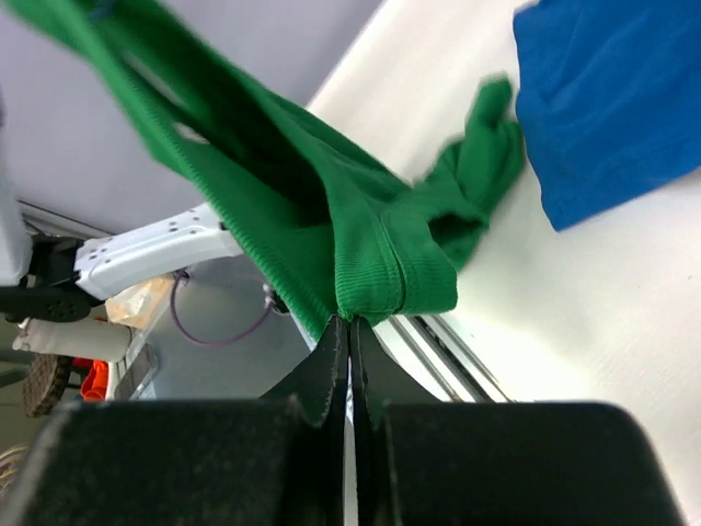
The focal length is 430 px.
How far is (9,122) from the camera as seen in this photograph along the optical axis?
2.004 feet

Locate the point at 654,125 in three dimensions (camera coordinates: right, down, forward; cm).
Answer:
(24.2, -11.5, 34.3)

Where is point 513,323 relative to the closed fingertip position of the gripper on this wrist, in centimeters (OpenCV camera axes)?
(15.1, 3.3, 25.4)

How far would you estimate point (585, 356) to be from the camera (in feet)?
1.164

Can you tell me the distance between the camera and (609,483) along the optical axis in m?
0.030

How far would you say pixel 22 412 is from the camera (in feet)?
7.904

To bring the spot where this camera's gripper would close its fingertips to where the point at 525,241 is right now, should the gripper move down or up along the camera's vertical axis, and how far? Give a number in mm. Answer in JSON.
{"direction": "up", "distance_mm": 45}

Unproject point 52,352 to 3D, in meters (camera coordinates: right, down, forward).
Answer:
(-0.600, 0.167, 0.840)

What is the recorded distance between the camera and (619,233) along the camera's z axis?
36.7 centimetres

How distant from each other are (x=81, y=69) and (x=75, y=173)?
0.166 metres

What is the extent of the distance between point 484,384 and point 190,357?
54.0 cm

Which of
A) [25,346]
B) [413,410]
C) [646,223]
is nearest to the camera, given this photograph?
[413,410]

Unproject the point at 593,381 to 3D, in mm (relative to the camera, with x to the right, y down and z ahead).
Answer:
(194, 93, 345)

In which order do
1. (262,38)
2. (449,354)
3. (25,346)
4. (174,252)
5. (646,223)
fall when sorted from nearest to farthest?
(646,223) < (449,354) < (174,252) < (262,38) < (25,346)

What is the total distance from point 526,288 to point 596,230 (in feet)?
0.260

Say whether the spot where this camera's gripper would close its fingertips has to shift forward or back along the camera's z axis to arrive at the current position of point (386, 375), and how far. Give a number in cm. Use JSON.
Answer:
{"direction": "back", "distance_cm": 5.9}

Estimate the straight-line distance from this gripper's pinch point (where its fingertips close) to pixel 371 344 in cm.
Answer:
3.8

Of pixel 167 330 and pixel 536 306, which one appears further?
pixel 167 330

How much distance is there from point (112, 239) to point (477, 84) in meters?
0.488

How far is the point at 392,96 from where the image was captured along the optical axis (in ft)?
2.041

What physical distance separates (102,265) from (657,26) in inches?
23.79

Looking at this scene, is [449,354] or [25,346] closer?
[449,354]

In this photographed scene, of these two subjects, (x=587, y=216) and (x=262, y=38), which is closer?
(x=587, y=216)

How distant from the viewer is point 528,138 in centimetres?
41.8

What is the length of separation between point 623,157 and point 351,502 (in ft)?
1.223

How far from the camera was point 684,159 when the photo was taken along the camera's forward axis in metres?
0.322

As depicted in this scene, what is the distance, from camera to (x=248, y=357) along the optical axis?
643mm
